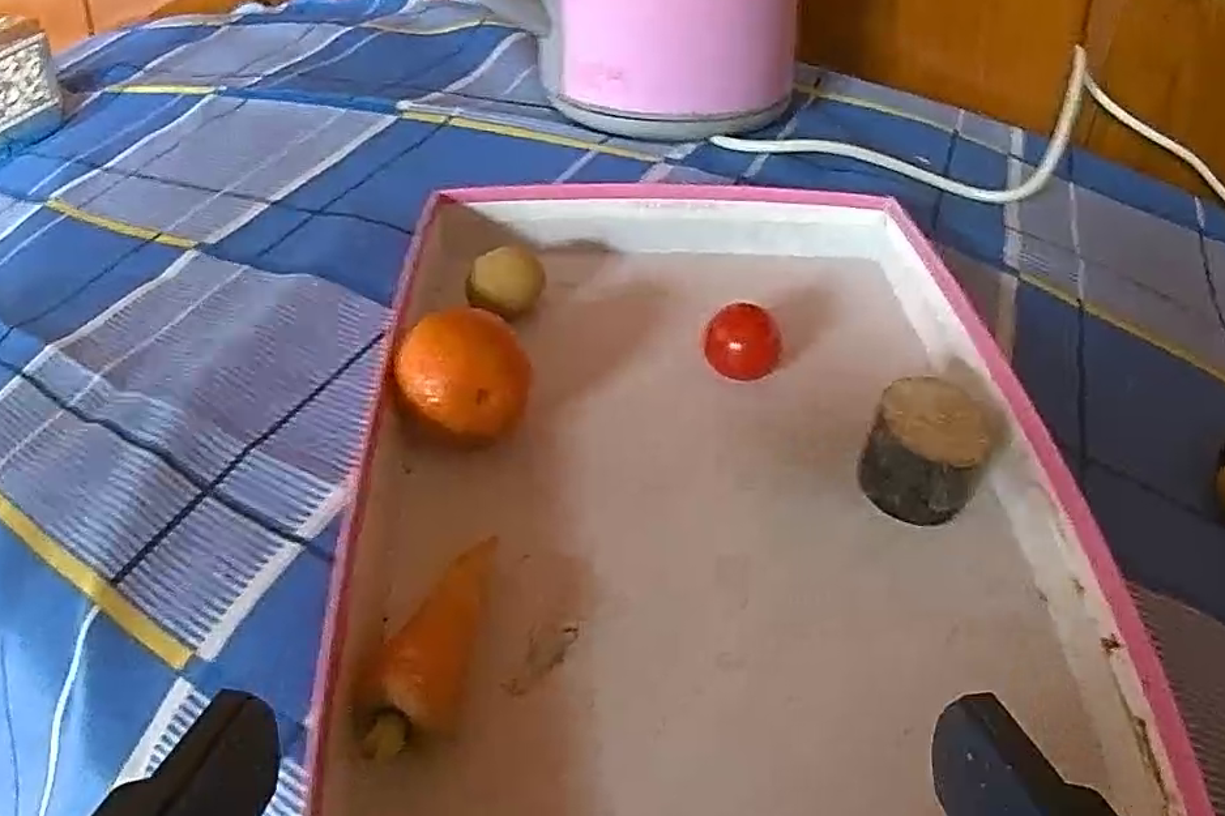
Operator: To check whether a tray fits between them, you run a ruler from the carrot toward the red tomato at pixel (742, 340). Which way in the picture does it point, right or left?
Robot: right
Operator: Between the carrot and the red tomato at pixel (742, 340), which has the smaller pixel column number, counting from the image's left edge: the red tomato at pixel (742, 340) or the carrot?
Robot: the carrot
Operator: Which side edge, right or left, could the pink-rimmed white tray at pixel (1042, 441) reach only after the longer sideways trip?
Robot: left
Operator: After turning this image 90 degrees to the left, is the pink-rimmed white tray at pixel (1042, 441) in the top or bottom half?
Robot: top
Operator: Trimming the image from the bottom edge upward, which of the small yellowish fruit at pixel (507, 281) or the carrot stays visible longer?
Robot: the small yellowish fruit
